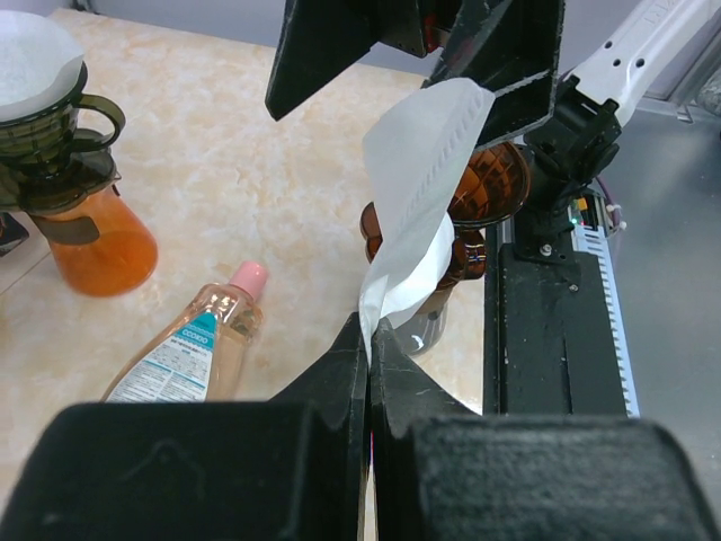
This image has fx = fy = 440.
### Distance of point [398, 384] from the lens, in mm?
About 88 millimeters

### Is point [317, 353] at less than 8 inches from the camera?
No

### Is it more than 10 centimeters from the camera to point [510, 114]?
Yes

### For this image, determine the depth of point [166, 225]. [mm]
About 482 millimeters

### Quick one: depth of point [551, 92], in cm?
About 18.2 centimeters

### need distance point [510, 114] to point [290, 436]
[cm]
About 18.8 centimeters

